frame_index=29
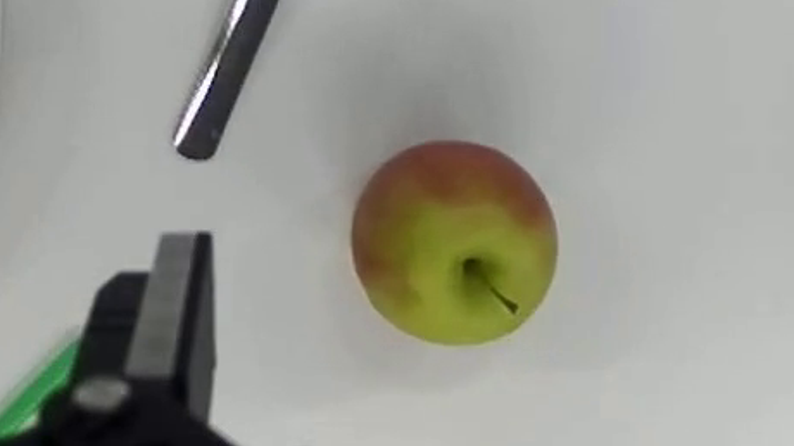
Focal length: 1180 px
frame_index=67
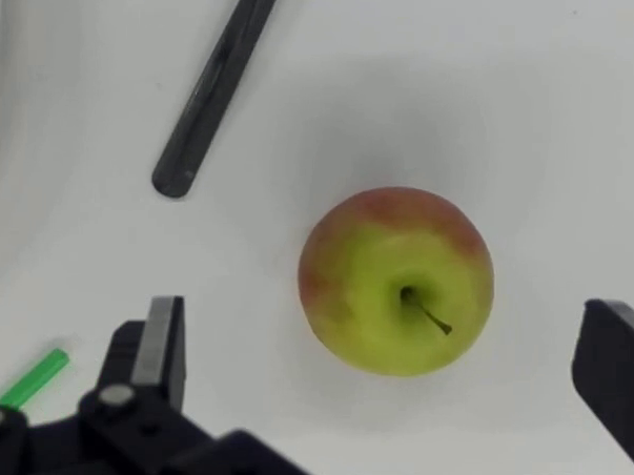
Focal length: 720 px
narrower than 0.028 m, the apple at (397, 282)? No
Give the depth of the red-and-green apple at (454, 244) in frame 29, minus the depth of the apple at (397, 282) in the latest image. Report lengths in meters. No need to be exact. 0.13
